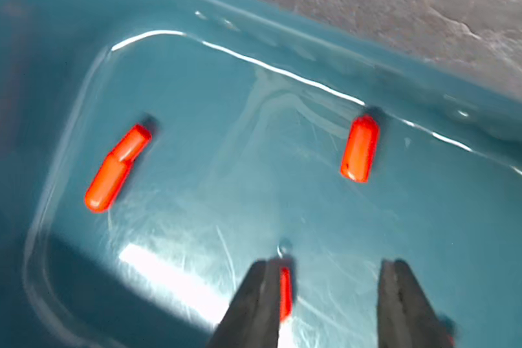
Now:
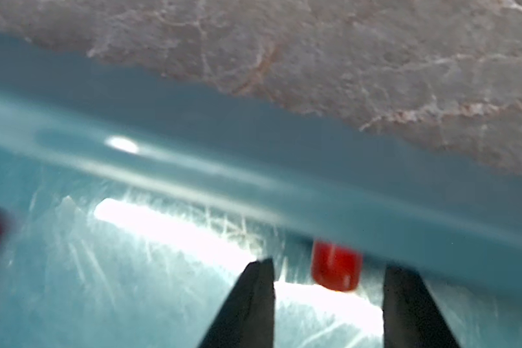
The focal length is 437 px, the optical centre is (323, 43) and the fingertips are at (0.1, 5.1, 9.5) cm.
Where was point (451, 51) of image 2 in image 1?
[433, 55]
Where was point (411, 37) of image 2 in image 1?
[410, 45]
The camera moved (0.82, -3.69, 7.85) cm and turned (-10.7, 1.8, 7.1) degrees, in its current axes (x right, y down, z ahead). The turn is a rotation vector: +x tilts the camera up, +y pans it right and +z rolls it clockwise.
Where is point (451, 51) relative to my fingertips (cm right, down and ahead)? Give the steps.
Match in image 1: (433, 55)
Lens distortion: small
With the camera's turn undone = (433, 55) rotated by (10.7, -1.8, -7.1) degrees = (416, -40)
Parallax in y = -40 - 51 = -91 px
Pixels from centre = -40 - 43 = -83 px
Depth = (focal length * move down - pixels from centre * move ahead) / parallax = (437 * (-3.69) - (-83) * 7.85) / (-91) = (-1612.53 - (-651.55)) / (-91) = -960.98 / (-91) = 10.6 cm
Right of the camera = (x - centre x) * depth / focal length = (451 - 323) * 10.6 / 437 = 3.1 cm
Down from the camera = (y - centre y) * depth / focal length = (51 - 43) * 10.6 / 437 = 0.2 cm
From the fingertips = (right, down, depth) - fingertips = (3.1, 0.2, 10.6) - (0.1, 5.1, 9.5) = (3.0, -4.9, 1.1) cm
Between the fingers? no
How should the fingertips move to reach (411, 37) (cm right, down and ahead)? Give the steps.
Match in image 1: (410, 45)
Lens distortion: small
With the camera's turn undone = (410, 45) rotated by (10.7, -1.8, -7.1) degrees = (392, -47)
Parallax in y = -47 - 37 = -84 px
Pixels from centre = -47 - 43 = -90 px
Depth = (focal length * move down - pixels from centre * move ahead) / parallax = (437 * (-3.69) - (-90) * 7.85) / (-84) = (-1612.53 - (-706.5)) / (-84) = -906.03 / (-84) = 10.8 cm
Right of the camera = (x - centre x) * depth / focal length = (411 - 323) * 10.8 / 437 = 2.2 cm
Down from the camera = (y - centre y) * depth / focal length = (37 - 43) * 10.8 / 437 = -0.1 cm
From the fingertips = (right, down, depth) - fingertips = (2.2, -0.1, 10.8) - (0.1, 5.1, 9.5) = (2.1, -5.2, 1.3) cm
Between the fingers? no
